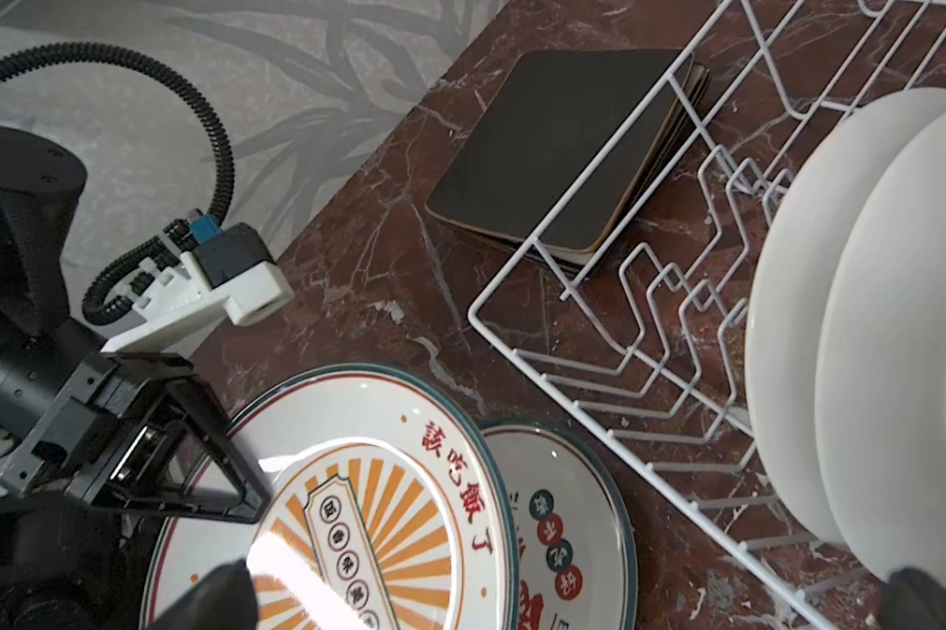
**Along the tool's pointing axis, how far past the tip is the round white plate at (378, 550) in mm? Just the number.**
154

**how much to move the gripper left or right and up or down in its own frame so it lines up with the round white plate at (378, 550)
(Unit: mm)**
86 left, 186 down

